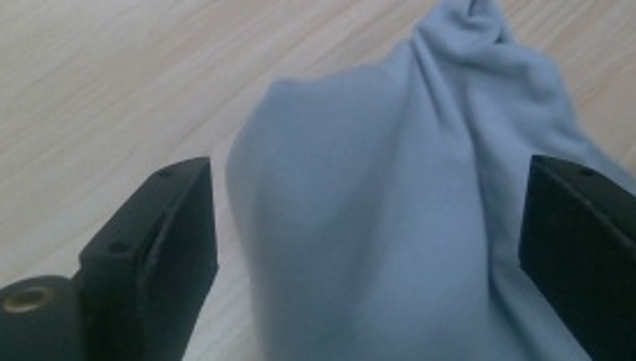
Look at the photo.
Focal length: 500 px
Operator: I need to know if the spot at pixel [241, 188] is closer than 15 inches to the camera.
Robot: Yes
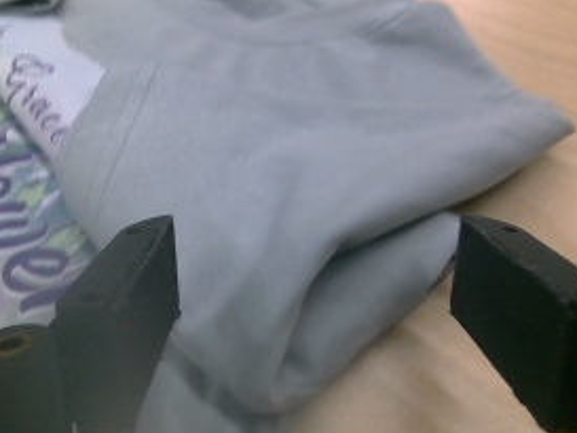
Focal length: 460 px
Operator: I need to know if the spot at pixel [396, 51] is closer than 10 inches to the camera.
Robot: Yes
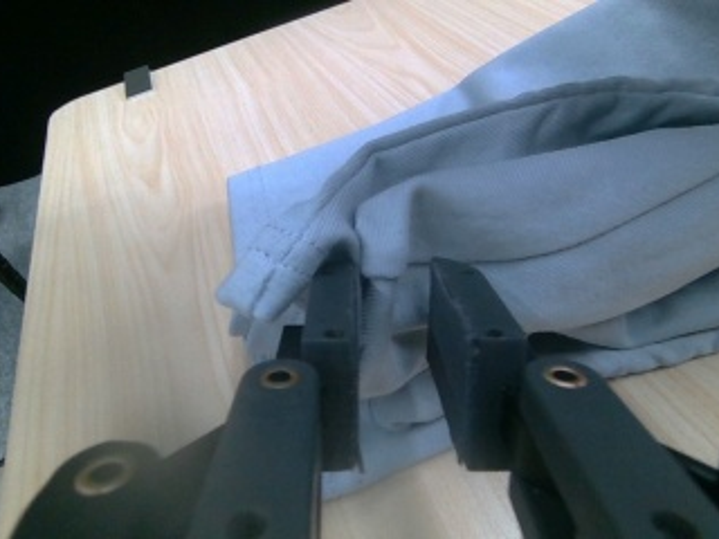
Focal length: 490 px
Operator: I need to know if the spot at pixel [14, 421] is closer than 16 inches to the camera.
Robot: Yes
